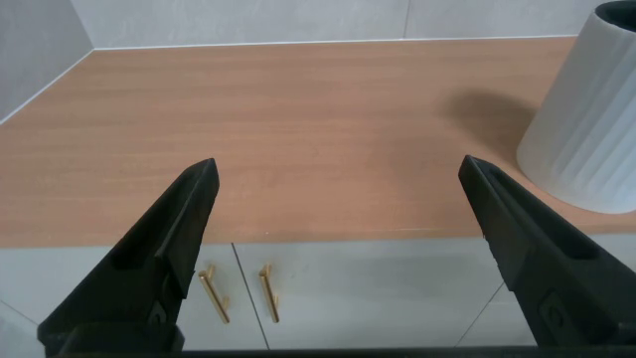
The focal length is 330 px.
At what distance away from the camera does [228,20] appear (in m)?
0.787

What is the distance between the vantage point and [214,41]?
2.698 ft

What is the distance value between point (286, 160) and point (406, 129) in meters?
0.212

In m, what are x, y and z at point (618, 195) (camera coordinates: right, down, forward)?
(0.360, 0.016, 0.382)

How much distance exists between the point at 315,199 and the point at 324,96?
27.6 cm

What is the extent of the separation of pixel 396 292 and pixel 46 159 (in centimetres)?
58.7

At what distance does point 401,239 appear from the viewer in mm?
390

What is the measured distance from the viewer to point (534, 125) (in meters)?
0.439

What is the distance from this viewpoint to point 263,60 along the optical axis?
0.764m

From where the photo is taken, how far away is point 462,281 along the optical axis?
1.660 feet

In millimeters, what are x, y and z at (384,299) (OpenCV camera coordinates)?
(113, 198, 545)

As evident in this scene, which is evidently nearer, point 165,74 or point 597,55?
point 597,55

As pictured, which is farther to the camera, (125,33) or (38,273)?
(125,33)

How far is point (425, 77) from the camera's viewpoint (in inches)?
27.21

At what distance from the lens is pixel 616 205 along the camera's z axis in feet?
1.291

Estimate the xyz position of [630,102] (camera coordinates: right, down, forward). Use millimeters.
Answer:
(315, -81, 323)

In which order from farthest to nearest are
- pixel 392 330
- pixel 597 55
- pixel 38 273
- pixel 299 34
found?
pixel 299 34
pixel 392 330
pixel 38 273
pixel 597 55

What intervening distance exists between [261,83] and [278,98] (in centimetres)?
8.1

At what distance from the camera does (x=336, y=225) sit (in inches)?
15.34

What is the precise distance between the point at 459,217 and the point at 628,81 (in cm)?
21.2

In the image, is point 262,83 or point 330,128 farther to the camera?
point 262,83

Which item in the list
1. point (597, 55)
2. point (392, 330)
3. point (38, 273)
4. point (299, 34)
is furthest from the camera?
point (299, 34)

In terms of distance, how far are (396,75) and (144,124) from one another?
1.669ft
